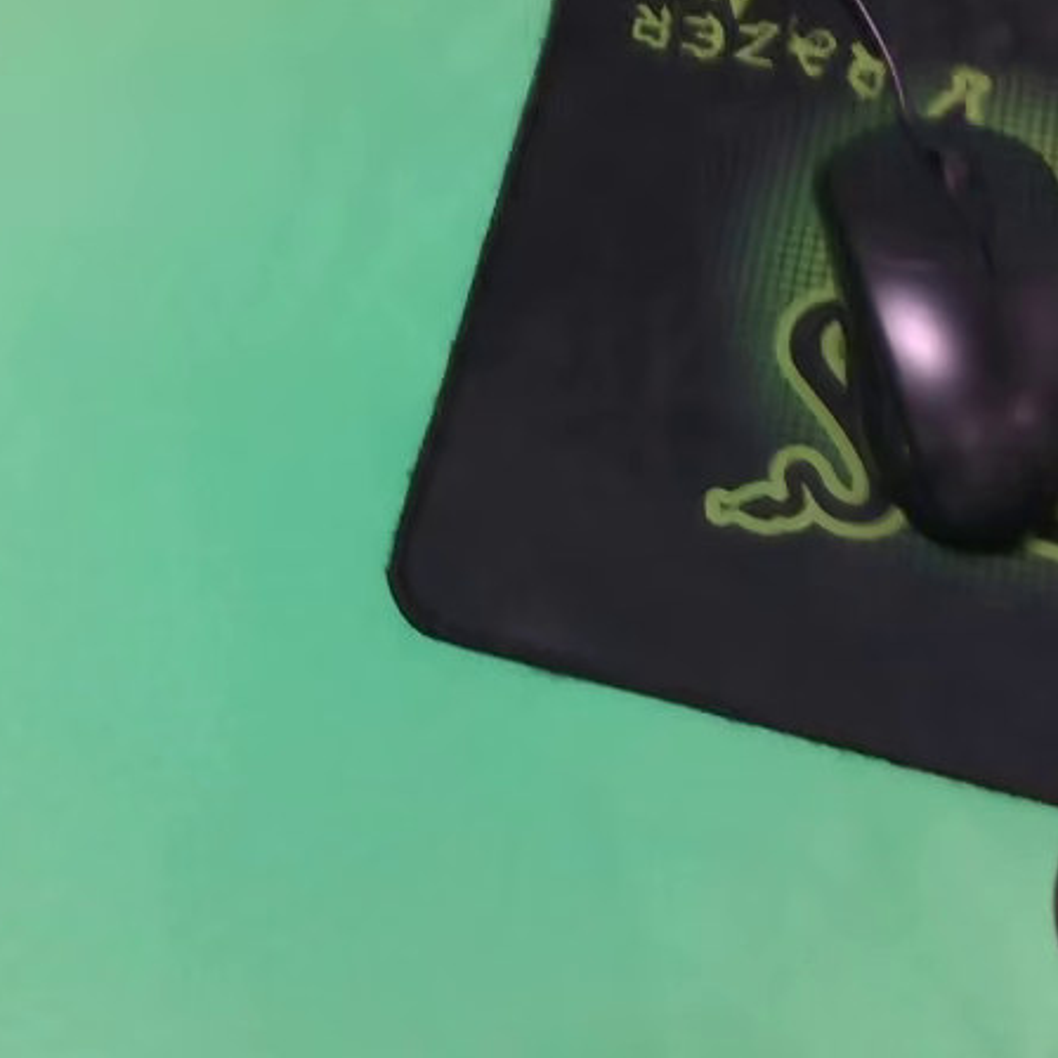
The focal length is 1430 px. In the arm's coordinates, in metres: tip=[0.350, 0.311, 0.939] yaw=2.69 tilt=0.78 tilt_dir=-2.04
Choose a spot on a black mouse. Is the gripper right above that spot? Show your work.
Black mouse: at (957, 249)
Spot straight below the gripper: (412, 982)
Offset right in the image ≈ 0.130 m
Offset up in the image ≈ 0.162 m
Image right, in the arm's axes = (cos(yaw), sin(yaw)) = (cos(2.69), sin(2.69)) = (-0.900, 0.436)
Image up, in the arm's axes = (-sin(yaw), cos(yaw)) = (-0.436, -0.900)
Move = offset right × image right + offset up × image up = 0.130 × (-0.900, 0.436) + 0.162 × (-0.436, -0.900) = (-0.188, -0.089) m
Goal = tip + move = (0.350, 0.311) + (-0.188, -0.089) = (0.162, 0.222) m
Distance to move = √((-0.188)² + (-0.089)²) = 0.208 m
Lined up (within 0.02 m)? 0.208 ≥ 0.02, so no
